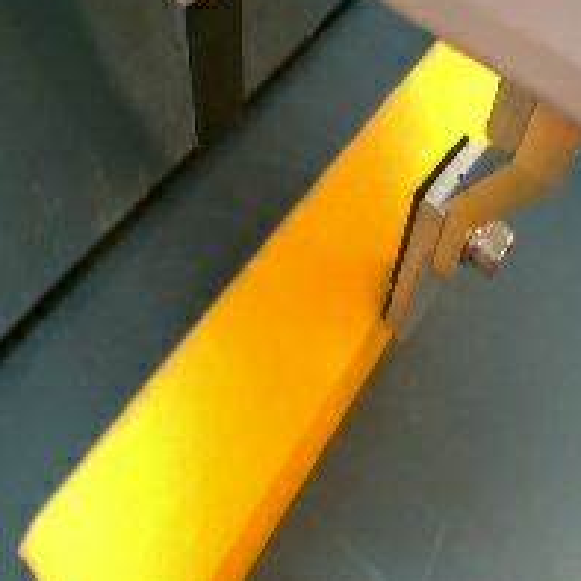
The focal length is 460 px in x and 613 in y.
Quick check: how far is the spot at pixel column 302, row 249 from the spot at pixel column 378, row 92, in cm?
About 12.4 centimeters.

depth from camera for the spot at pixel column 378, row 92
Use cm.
About 23.7 centimeters.

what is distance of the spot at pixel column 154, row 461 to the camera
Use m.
About 0.109 meters.

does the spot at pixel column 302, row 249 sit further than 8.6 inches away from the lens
No.

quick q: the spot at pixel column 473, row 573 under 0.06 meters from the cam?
No.

